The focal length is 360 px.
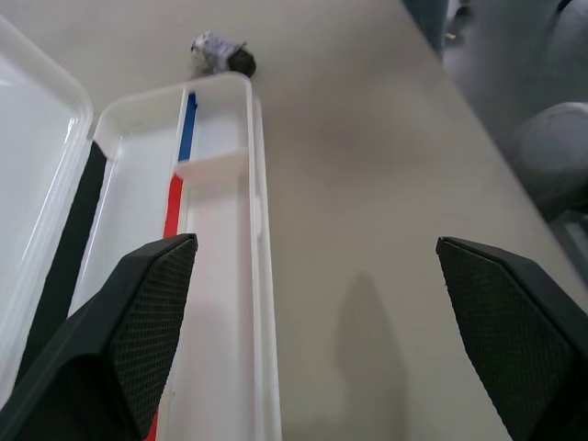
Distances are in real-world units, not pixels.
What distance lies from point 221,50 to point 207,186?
0.320 ft

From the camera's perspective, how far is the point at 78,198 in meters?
0.168

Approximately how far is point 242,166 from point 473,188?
99 millimetres

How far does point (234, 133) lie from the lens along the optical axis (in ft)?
0.614

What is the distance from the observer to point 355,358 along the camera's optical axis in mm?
113

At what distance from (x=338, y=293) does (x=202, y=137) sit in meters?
0.114

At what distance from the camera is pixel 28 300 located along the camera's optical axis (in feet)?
0.413

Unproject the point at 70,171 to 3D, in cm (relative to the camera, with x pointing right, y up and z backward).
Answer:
(-9.6, 2.2, -15.5)

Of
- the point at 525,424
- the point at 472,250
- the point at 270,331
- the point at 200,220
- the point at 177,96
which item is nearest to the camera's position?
the point at 525,424

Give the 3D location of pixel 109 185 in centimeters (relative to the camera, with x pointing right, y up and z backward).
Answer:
(-9.4, 1.9, -18.6)

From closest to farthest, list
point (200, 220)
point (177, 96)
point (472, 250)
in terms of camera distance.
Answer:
point (472, 250) → point (200, 220) → point (177, 96)

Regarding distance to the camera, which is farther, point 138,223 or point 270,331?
point 138,223

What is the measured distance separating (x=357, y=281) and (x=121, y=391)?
0.085 m

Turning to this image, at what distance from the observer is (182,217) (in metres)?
0.161

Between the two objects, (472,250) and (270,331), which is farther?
(270,331)

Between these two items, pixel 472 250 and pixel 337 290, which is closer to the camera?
pixel 472 250

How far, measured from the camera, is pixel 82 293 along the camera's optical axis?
0.151 m

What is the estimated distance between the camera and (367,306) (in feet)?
0.398

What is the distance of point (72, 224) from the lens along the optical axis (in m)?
0.161

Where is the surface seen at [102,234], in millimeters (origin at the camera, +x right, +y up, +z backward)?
(-88, -6, -168)

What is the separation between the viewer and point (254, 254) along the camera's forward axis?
132mm

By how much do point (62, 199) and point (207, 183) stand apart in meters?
0.060

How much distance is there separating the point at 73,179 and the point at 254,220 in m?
0.082
